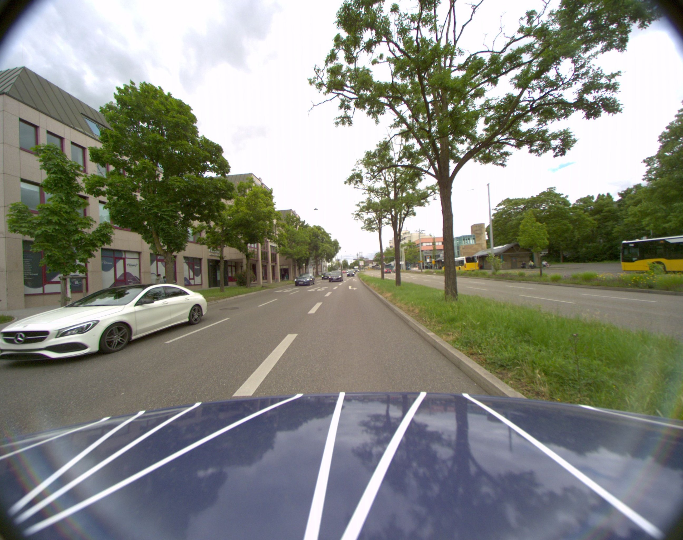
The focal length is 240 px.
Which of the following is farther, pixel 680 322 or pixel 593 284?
pixel 593 284

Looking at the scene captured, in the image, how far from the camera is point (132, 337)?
5593 millimetres

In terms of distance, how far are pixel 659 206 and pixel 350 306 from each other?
3007cm

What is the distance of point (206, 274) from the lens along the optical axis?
2718 cm

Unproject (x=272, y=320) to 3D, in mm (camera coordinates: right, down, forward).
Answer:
(-2516, 1719, 8602)

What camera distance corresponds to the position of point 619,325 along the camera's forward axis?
6204mm

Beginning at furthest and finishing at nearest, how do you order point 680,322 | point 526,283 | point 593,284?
point 526,283 → point 593,284 → point 680,322

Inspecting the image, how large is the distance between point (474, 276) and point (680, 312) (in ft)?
74.9

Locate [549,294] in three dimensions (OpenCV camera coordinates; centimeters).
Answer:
(1095, 118, 1273)

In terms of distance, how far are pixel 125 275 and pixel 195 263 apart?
7.90 m

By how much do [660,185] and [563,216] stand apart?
1992 cm

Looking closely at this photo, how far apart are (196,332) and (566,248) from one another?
3137 inches

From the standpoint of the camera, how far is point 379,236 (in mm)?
26178

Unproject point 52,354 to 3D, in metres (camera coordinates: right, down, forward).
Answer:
(-5.36, 1.51, 4.43)

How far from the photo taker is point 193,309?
25.6ft

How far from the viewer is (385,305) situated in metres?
10.4

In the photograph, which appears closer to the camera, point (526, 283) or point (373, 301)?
point (373, 301)

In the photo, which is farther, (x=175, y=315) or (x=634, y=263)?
(x=634, y=263)

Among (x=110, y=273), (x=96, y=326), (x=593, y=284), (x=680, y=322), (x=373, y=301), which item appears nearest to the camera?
(x=96, y=326)

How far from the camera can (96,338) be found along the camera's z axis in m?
4.82

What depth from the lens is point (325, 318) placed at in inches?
342

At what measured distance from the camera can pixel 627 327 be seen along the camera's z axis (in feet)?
19.5

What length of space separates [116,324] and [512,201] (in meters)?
52.3
